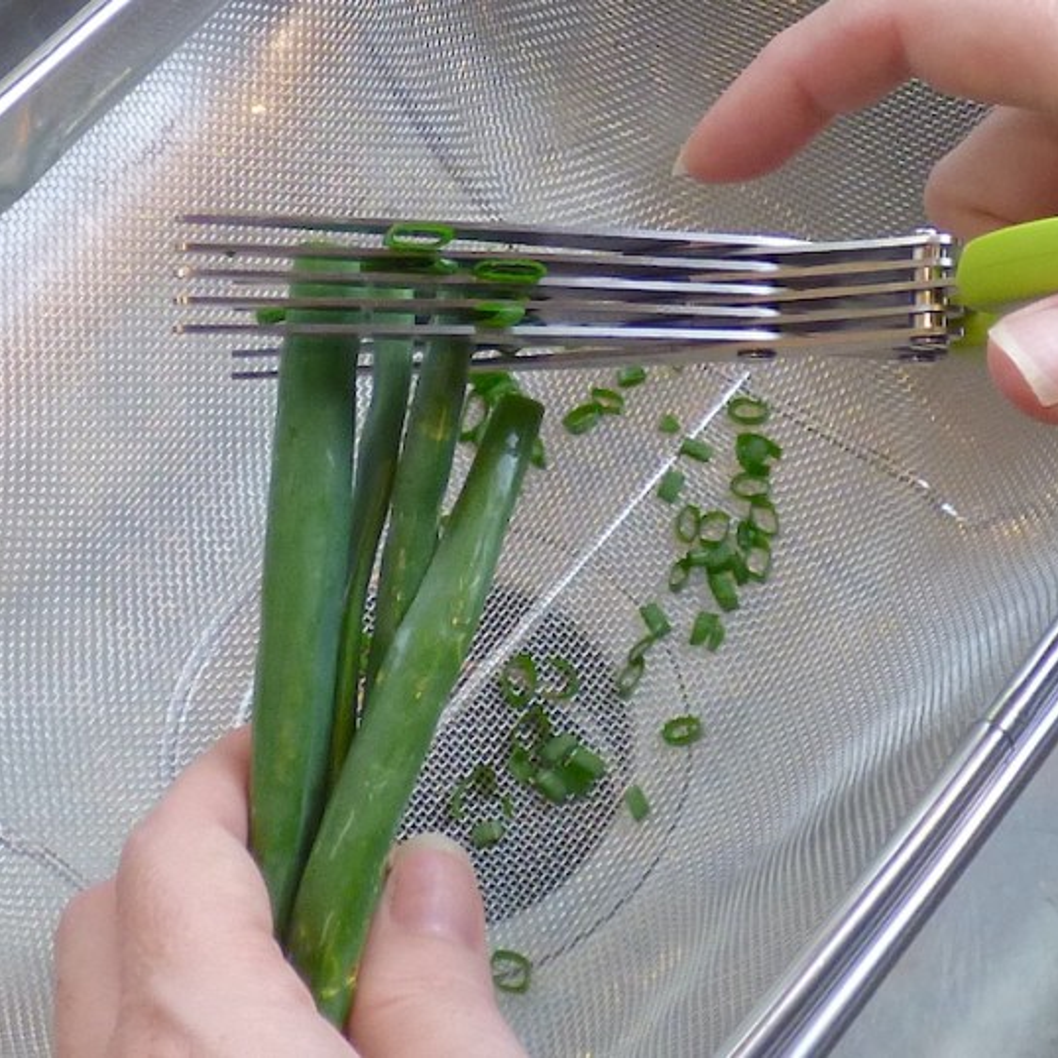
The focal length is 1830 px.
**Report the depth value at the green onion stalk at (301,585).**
26.9 centimetres

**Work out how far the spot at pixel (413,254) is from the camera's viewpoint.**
26.8 centimetres

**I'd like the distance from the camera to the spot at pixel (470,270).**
27.1 centimetres

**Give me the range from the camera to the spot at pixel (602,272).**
27.8 centimetres

